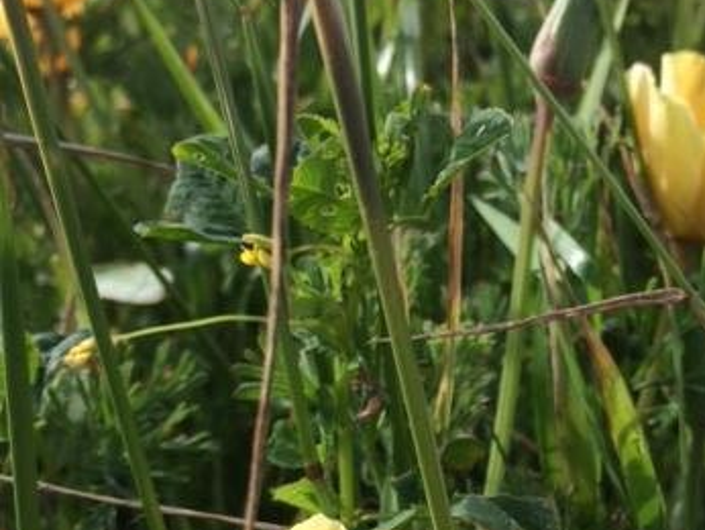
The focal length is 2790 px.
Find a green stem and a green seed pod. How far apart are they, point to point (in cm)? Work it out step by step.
Green stem: at (518, 304), depth: about 47.7 cm
Green seed pod: at (571, 23), depth: about 46.7 cm
Difference across the image: about 4.7 cm
Depth difference = 47.7 - 46.7 = 1.0 cm
Straight-line distance = sqrt(difference across the image^2 + depth difference^2) = sqrt(4.7^2 + 1.0^2) = 4.8 cm
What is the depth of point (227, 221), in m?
0.457
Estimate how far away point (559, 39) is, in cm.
46.8
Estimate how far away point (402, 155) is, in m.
0.444
